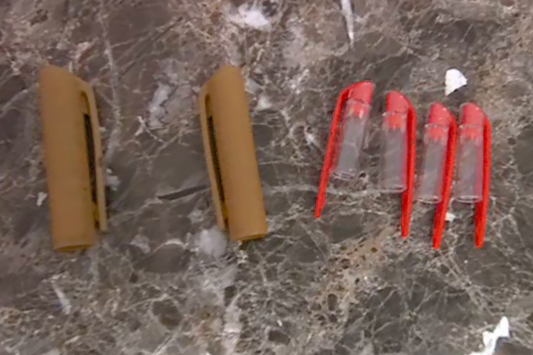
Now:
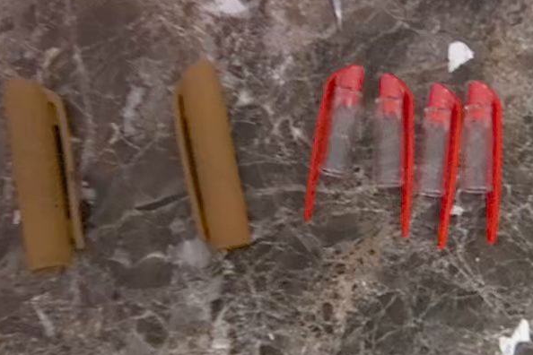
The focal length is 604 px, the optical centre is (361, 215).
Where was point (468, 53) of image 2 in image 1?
[462, 79]
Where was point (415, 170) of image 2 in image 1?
[415, 179]
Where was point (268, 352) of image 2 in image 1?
[276, 337]
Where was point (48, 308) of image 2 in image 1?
[66, 287]
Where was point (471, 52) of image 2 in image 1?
[465, 79]
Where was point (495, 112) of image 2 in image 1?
[486, 132]
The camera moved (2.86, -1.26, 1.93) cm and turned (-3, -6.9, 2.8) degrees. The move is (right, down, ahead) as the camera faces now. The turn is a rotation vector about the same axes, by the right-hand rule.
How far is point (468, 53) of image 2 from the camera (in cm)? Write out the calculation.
Match in image 1: (462, 79)
Lens distortion: small, but non-square pixels can throw off triangulation
Estimated depth ~ 21.5 cm
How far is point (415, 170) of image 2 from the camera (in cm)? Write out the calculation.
Match in image 1: (415, 179)
Lens distortion: small
With the camera's turn undone = (415, 179) rotated by (3, 6.9, -2.8) degrees = (487, 142)
Parallax in x = 487 - 415 = 72 px
Pixels from centre = 487 - 361 = 126 px
Depth = (focal length * move right - pixels from centre * move ahead) / parallax = (604 * 2.86 - 126 * 1.93) / 72 = (1727.44 - 243.18) / 72 = 1484.26 / 72 = 20.6 cm
